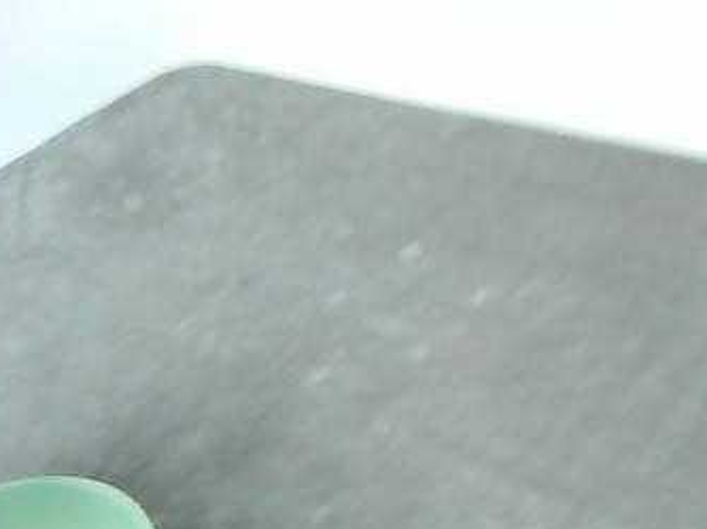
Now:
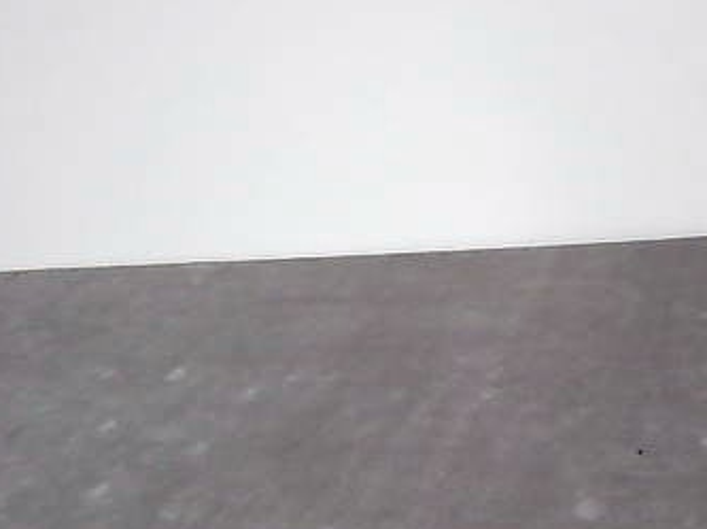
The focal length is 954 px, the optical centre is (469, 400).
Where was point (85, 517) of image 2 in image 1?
[302, 403]
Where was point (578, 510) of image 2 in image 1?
out of view
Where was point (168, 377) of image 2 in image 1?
[401, 253]
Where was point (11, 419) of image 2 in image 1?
[246, 263]
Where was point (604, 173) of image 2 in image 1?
out of view
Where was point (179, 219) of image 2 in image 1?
[441, 60]
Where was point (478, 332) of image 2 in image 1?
out of view
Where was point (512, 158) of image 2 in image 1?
out of view
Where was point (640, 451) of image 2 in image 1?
out of view
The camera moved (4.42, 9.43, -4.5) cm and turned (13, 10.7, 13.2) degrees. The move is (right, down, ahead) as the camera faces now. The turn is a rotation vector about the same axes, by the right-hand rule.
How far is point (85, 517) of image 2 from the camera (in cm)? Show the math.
Match in image 1: (302, 403)
Lens distortion: small
With the camera's turn undone = (302, 403) rotated by (-13, -10.7, -13.2) degrees = (134, 692)
Disparity in y = 692 − 517 = 175 px
Pixels from centre = 692 − 400 = 292 px
Depth = (focal length × move down − pixels from centre × move ahead) ÷ disparity = (954 × 9.43 − 292 × (-4.5)) ÷ 175 = (8996.22 − (-1314)) ÷ 175 = 10310.22 ÷ 175 = 58.9 cm
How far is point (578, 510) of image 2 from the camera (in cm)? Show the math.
Match in image 1: out of view, so can't triangulate
Estimated depth ≈ 51.3 cm
